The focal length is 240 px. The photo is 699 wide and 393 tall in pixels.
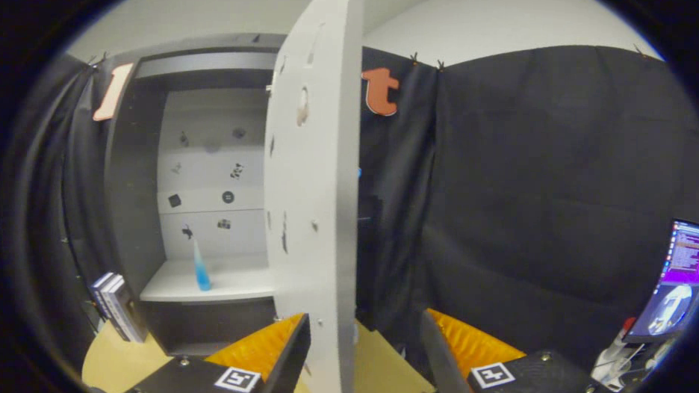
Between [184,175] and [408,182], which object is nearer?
[184,175]

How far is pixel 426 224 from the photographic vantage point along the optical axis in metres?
1.016

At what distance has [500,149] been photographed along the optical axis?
0.713 meters

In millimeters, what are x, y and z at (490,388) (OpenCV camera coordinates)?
(48, 74, 47)

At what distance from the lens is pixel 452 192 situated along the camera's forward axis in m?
0.904

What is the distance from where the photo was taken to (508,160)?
0.691m

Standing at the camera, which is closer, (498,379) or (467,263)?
(498,379)

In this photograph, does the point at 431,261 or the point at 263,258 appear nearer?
the point at 263,258

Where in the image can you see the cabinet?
(129,188)

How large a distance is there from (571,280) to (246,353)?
0.850 metres

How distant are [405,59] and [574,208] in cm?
95.7

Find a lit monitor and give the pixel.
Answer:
(679, 278)

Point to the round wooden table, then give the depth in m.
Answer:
(384, 382), 0.477 m

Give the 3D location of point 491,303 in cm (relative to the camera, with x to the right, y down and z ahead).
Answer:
(53.3, 45.4, 72.7)

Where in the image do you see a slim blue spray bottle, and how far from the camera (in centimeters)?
(202, 271), 45.9 centimeters

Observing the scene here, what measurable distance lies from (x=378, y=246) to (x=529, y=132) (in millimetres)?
777

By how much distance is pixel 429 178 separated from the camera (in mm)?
1004

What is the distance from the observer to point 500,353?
0.073 m

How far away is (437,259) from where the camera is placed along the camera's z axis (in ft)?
3.099

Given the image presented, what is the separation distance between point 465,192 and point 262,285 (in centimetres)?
77.0

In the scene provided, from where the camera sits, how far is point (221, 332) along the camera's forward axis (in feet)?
1.763
